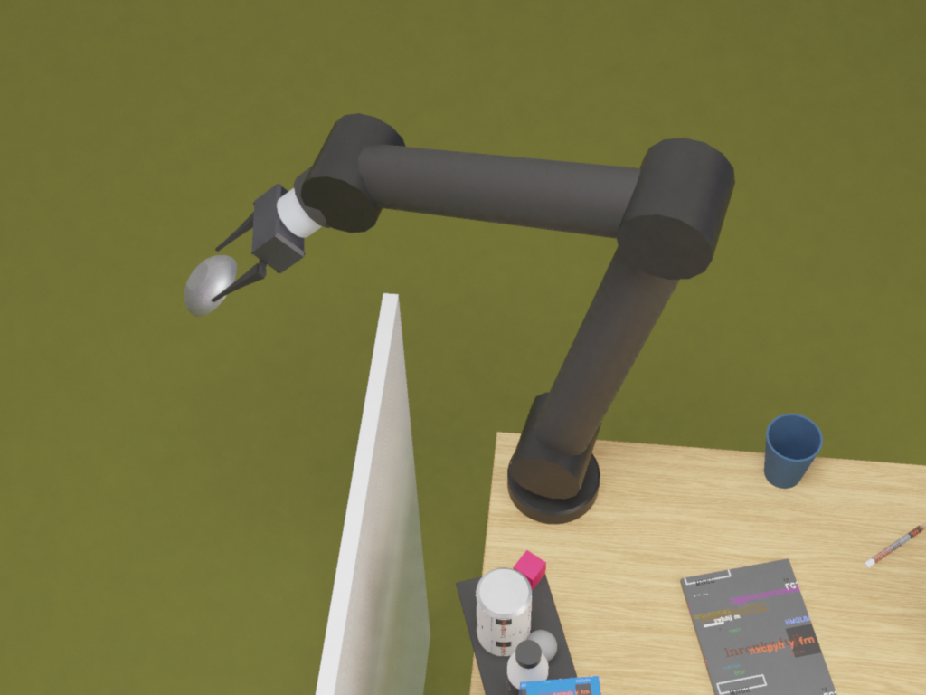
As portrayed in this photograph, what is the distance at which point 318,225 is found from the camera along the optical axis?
6.028 ft

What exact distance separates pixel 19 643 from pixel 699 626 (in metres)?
1.515

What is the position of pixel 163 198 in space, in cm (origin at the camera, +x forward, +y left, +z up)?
(349.4, 73.7, 36.6)

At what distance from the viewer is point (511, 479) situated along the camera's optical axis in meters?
2.055

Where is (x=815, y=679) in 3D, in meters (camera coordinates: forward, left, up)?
(1.901, -0.471, -0.443)

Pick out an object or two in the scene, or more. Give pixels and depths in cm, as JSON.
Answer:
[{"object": "block", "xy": [531, 567], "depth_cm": 180.2}, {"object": "bottle", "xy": [525, 666], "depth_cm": 161.5}]

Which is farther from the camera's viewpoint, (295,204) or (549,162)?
(295,204)

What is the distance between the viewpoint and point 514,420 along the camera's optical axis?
10.206 ft

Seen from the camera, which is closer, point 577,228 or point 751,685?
point 577,228

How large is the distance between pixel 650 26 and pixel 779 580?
2.174m

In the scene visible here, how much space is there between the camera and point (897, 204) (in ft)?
11.279

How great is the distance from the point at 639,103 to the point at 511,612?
7.293ft

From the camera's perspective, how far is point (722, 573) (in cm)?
199.1

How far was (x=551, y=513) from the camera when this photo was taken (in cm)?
202.5

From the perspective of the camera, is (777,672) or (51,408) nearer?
(777,672)

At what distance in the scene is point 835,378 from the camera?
10.356 feet

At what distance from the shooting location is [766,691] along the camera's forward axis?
1.892 meters

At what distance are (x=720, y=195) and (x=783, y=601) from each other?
71.7 centimetres
